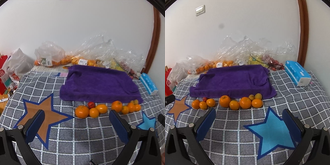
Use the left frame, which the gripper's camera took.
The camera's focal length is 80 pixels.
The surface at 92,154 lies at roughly 13.5cm from the camera.
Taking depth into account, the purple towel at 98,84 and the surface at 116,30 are 42.6cm apart.
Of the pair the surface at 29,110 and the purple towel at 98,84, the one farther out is the purple towel at 98,84.
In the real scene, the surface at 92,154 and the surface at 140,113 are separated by 26.2cm, point to point.
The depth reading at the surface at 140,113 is 25.4cm.
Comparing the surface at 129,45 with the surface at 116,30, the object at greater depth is the surface at 129,45.
